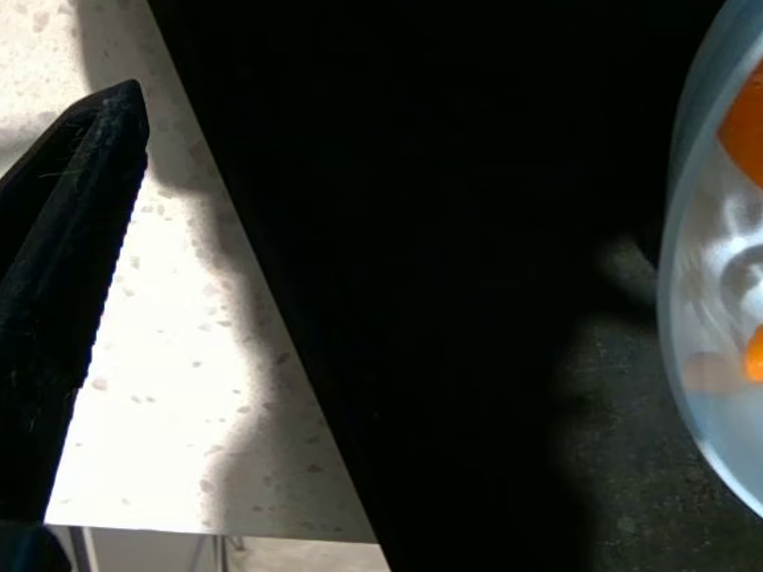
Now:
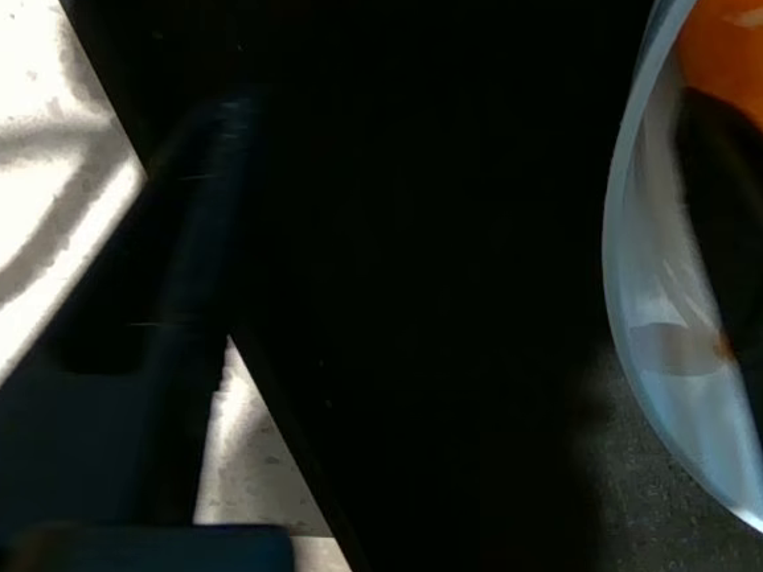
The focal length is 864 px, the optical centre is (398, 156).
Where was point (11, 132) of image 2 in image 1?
hidden
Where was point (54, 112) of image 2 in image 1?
hidden
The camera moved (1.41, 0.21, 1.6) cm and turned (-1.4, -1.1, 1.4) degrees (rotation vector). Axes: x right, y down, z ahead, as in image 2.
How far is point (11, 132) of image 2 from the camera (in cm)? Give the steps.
In image 1: hidden, so can't triangulate
Depth by eye ≈ 16.3 cm
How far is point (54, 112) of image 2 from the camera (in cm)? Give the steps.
In image 1: hidden, so can't triangulate
Depth by eye ≈ 15.9 cm
